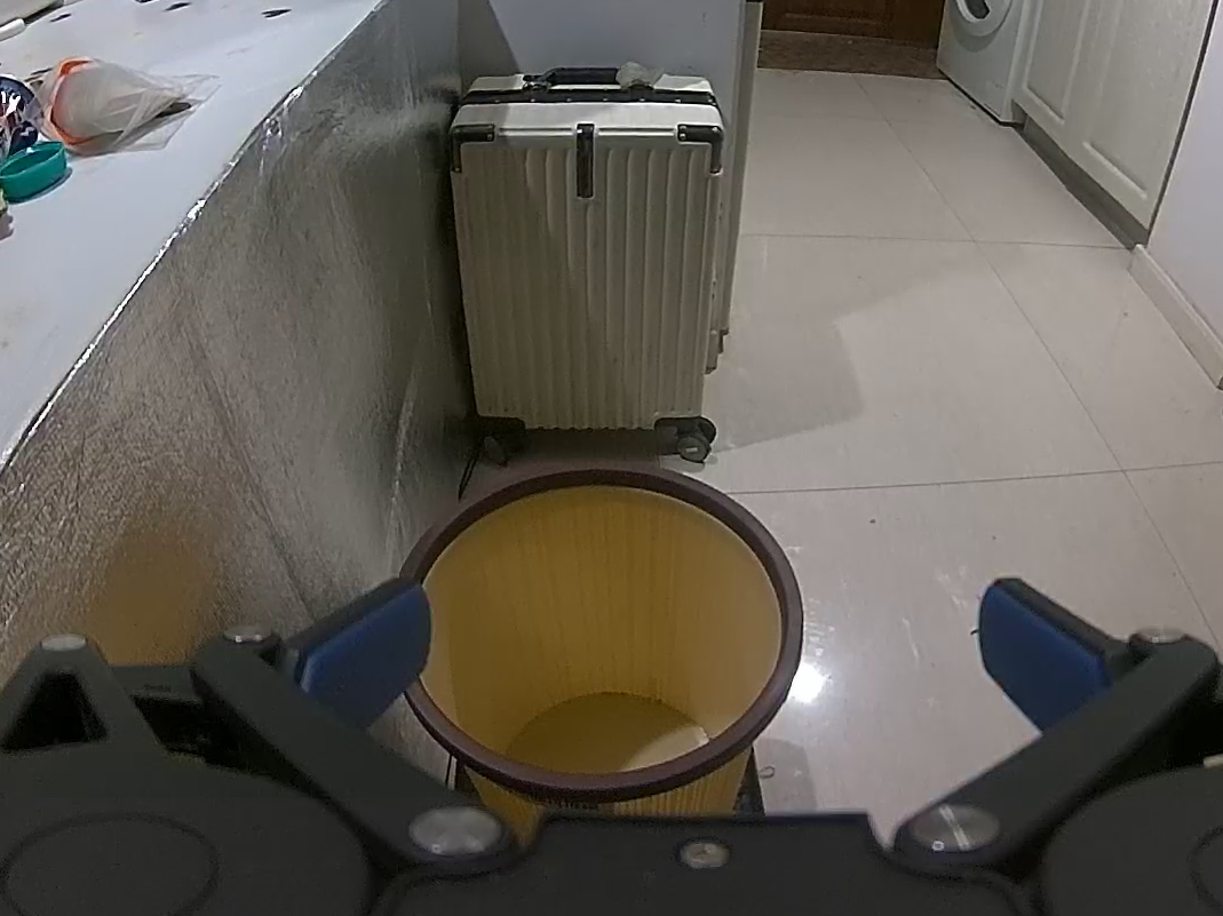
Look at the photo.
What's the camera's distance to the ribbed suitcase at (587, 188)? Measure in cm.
That's 103.1 centimeters.
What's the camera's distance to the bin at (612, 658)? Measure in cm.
That's 67.7 centimeters.
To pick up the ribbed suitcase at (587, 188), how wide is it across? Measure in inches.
Looks like 13.4 inches.
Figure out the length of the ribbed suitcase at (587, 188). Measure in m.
Somewhere around 0.523 meters.
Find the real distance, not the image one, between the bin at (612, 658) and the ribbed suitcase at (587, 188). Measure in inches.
It's about 23.2 inches.
